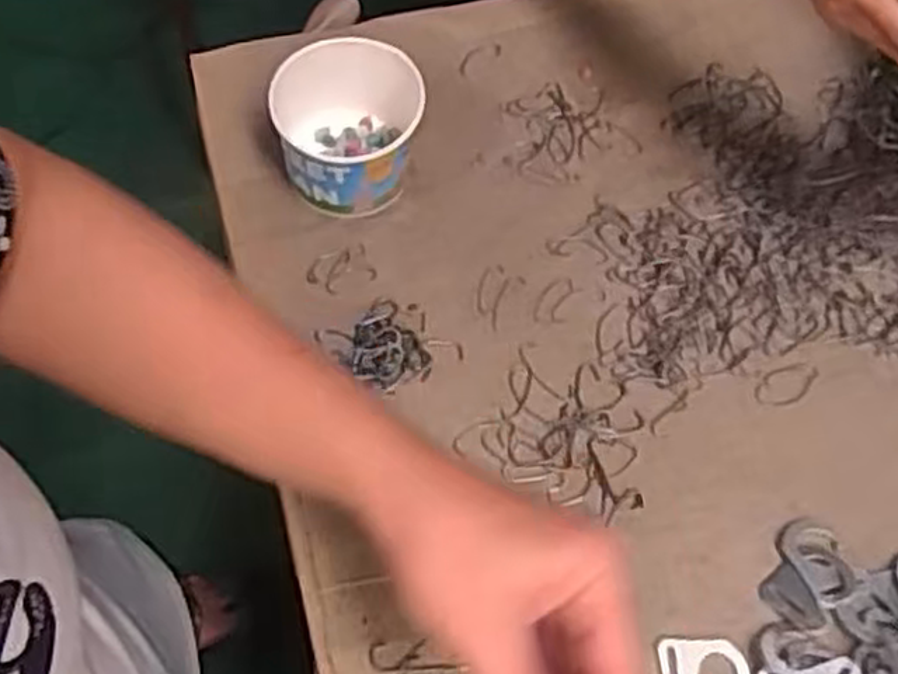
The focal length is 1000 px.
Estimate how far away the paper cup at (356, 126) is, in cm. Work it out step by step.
Edge pixels: (346, 35), (346, 216)
Physical size ≈ 11.5 cm
Apparent size = 216 - 35 = 181 px
Depth = focal length · physical size / apparent size = 1000 · 11.5 / 181 = 63.5 cm
